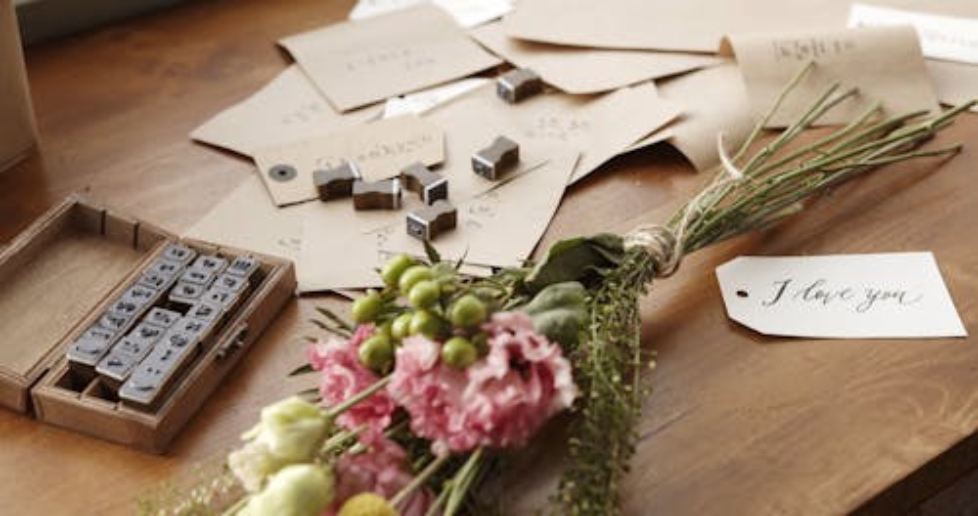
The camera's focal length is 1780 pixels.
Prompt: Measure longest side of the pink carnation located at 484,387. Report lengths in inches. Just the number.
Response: 2.5

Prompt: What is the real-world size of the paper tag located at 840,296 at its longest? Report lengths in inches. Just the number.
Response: 4.1

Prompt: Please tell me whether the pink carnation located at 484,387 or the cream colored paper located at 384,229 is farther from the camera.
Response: cream colored paper

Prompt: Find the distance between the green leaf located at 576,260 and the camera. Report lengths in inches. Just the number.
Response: 29.6

